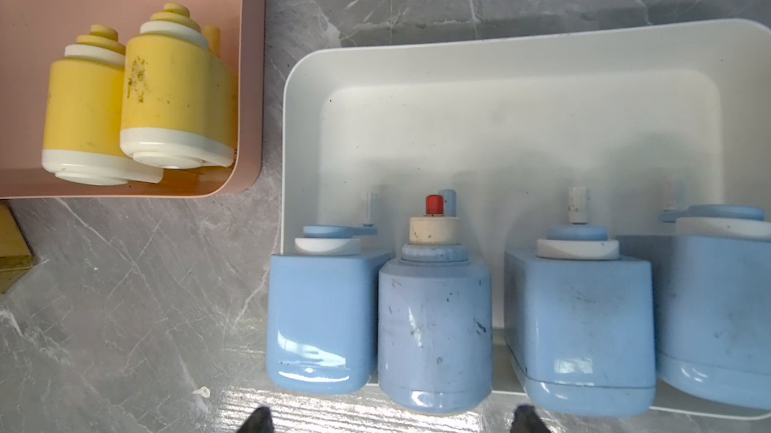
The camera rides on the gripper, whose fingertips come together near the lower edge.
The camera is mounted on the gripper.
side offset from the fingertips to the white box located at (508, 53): 2.6 inches right.
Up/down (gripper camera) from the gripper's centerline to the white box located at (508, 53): Up.
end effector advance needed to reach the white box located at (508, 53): 7.1 inches.
